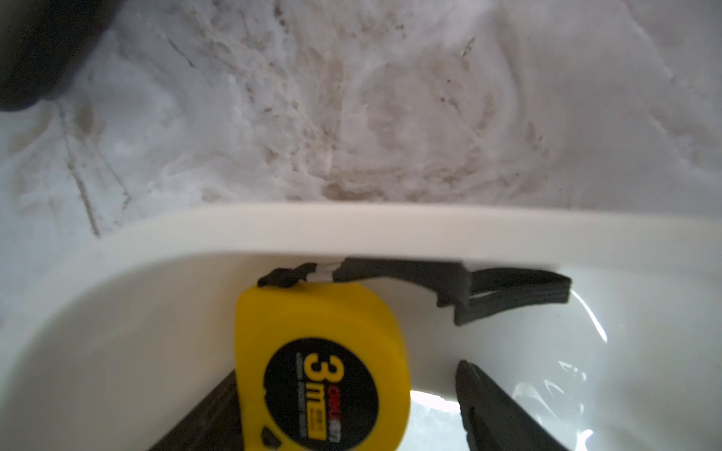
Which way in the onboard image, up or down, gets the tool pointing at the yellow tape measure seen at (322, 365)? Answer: up
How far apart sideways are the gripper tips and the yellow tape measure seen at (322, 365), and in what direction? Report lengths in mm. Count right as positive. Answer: -10
